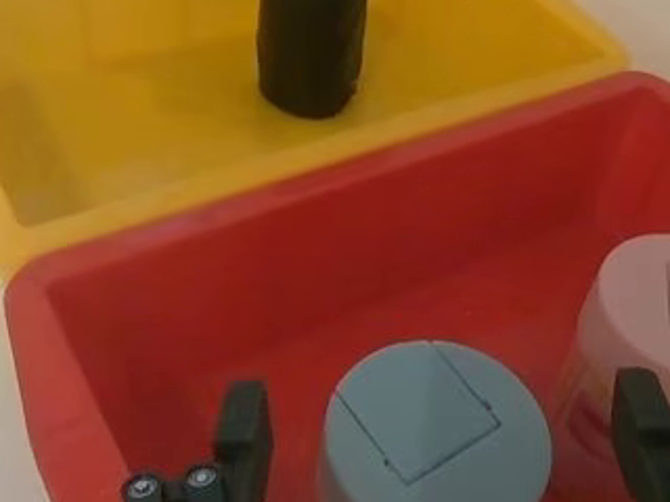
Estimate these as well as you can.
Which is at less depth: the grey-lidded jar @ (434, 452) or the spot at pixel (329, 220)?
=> the grey-lidded jar @ (434, 452)
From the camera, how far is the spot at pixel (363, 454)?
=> 17.8 centimeters
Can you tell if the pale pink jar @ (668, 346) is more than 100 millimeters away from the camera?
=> yes
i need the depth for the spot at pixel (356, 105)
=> 40.2 centimeters
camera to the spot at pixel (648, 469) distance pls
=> 14.8 centimeters
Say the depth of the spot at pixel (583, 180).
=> 33.4 centimeters
